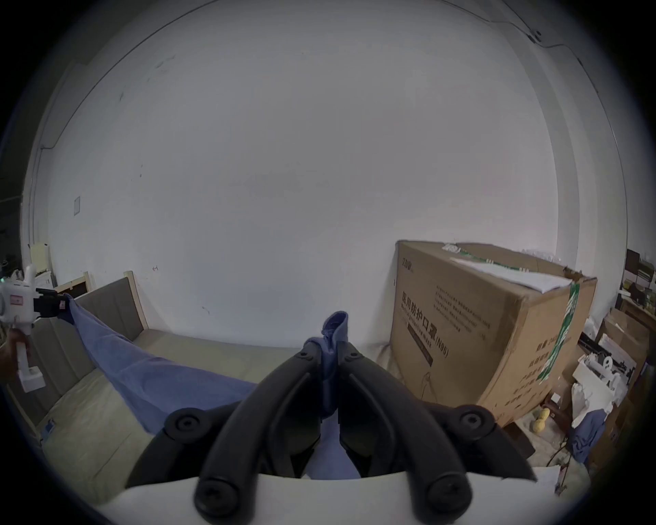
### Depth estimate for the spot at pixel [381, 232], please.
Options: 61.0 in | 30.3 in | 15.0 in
30.3 in

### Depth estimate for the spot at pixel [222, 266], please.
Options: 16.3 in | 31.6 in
31.6 in

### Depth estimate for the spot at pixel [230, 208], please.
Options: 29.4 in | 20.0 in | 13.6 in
29.4 in

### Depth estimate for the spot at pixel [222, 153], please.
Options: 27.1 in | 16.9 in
27.1 in

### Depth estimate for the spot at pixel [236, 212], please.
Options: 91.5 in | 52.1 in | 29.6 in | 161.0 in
29.6 in

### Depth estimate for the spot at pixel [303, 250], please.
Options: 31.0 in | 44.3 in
31.0 in

